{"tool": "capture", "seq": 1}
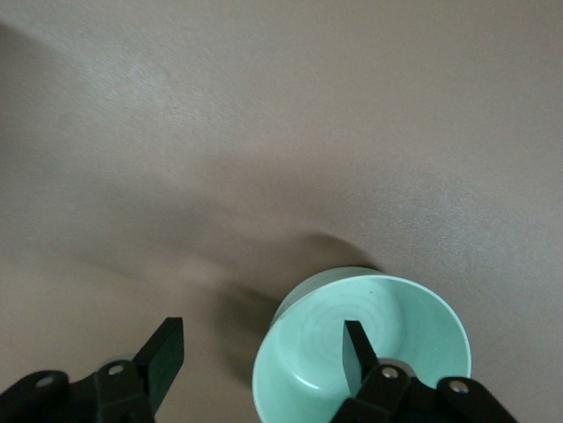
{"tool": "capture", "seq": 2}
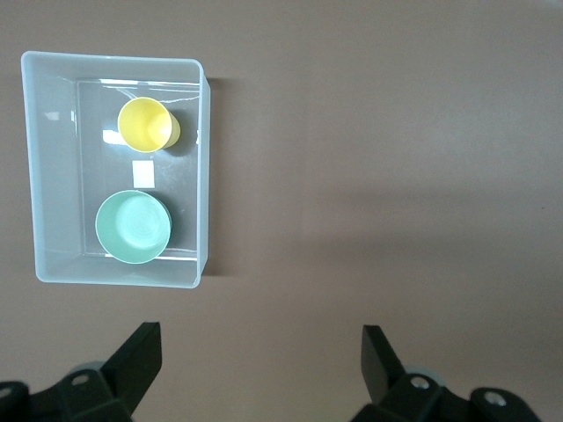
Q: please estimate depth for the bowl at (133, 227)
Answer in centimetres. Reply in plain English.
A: It's 58.4 centimetres away.
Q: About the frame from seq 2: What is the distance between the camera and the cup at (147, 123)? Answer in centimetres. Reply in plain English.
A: The depth is 55.3 centimetres.
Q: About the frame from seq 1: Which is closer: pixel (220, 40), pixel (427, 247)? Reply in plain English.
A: Pixel (220, 40) is in front.
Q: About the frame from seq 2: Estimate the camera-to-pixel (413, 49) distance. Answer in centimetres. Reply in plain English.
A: The depth is 54.9 centimetres.
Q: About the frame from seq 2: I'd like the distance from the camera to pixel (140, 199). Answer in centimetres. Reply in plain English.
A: Maybe 57.7 centimetres.
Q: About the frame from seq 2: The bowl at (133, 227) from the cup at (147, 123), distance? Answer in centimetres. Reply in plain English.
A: Estimated: 17.5 centimetres.
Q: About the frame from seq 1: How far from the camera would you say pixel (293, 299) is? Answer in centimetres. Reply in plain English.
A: About 19.2 centimetres.
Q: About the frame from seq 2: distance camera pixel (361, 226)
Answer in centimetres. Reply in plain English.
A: 59.2 centimetres.
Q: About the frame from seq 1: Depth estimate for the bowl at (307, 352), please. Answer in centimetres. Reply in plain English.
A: Estimated at 22.7 centimetres.
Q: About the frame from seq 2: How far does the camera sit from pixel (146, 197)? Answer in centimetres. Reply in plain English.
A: Depth: 57.4 centimetres.
